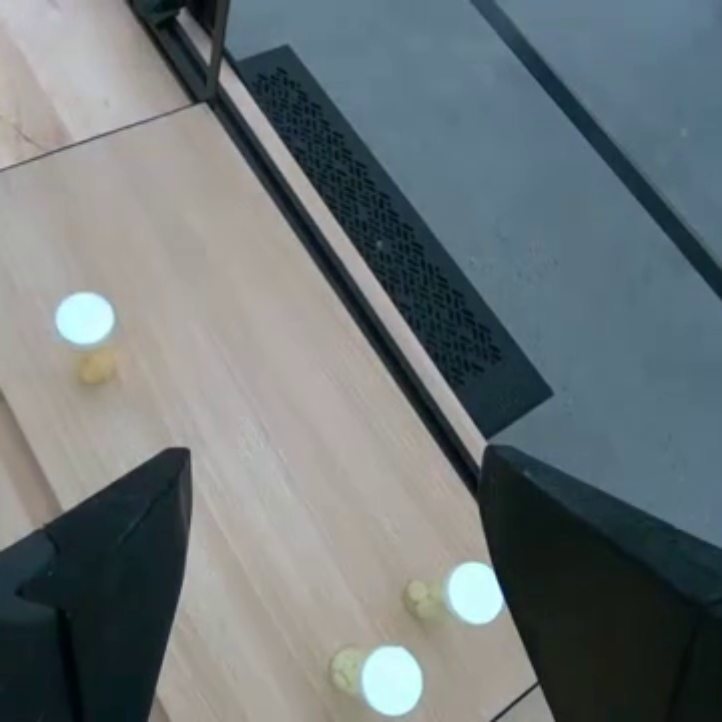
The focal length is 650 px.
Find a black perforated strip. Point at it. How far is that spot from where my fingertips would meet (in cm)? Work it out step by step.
Where the fingertips would meet: pixel (342, 476), depth ≈ 10.9 cm
Black perforated strip: pixel (372, 223), depth ≈ 83.1 cm
Forward = object depth - fingertip depth = 83.1 - 10.9 = 72.2 cm
Right of the fingertips ≈ 10.7 cm
Down from the fingertips ≈ -19.9 cm
Straight-line distance = sqrt(forward^2 + right^2 + down^2) = sqrt(72.2^2 + 10.7^2 + (-19.9)^2) = 75.7 cm
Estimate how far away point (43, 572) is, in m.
0.065
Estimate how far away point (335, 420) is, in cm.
37.6
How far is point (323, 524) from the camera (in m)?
0.352
